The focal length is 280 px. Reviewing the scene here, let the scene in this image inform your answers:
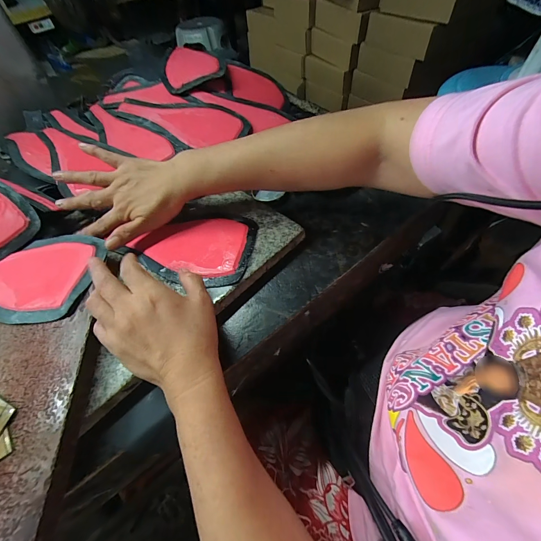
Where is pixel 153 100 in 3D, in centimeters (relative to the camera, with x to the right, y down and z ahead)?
(-20.0, -29.3, 48.6)

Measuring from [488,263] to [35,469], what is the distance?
1.041m

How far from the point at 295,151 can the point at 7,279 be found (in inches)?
13.02

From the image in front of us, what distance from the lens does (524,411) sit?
7.50 inches

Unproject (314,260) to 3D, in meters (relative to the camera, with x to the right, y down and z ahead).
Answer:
(0.053, -0.012, 0.338)

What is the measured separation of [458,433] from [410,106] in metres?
0.281

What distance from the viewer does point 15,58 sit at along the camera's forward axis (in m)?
0.484

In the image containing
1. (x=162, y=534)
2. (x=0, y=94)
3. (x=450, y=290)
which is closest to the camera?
(x=0, y=94)

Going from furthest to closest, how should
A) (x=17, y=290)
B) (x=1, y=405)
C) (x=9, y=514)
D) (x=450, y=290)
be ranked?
(x=450, y=290), (x=17, y=290), (x=1, y=405), (x=9, y=514)

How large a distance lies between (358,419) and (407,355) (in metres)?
0.088

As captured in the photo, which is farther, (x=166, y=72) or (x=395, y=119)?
(x=166, y=72)

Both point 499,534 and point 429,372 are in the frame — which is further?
point 429,372

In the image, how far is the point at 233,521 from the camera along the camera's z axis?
18.4cm

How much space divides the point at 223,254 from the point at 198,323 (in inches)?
3.96

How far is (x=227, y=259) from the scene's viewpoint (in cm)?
32.1

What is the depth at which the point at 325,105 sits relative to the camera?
1.083 metres

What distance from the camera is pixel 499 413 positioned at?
0.676ft

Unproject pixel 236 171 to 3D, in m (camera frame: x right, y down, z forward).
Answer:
(-0.037, -0.107, 0.306)

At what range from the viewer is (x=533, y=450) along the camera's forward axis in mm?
173

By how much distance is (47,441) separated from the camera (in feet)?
0.688

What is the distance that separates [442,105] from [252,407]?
43.6cm

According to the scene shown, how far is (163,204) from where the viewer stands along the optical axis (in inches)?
12.78

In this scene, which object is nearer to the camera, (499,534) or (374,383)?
(499,534)
